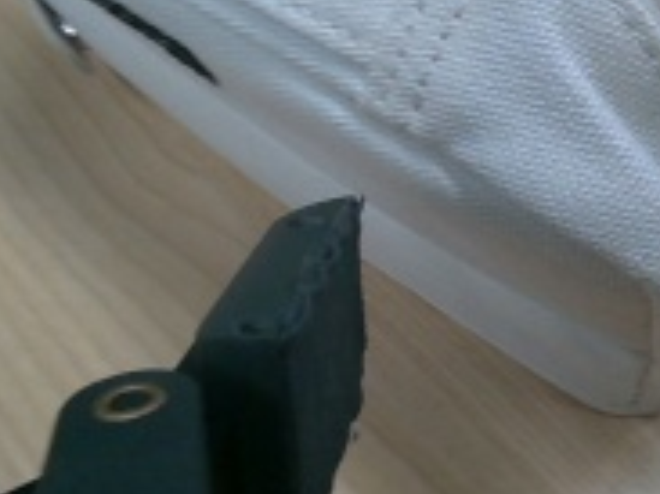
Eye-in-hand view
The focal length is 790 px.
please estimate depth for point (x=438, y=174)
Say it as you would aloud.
One hundred twenty-one millimetres

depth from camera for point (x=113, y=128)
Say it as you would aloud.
Two hundred thirty-one millimetres

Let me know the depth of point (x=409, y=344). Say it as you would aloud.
One hundred eighty-four millimetres

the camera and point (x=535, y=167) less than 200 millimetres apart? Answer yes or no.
Yes

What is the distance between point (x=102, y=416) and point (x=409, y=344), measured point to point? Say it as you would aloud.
One hundred twenty millimetres

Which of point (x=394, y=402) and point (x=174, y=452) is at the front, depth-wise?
Point (x=174, y=452)

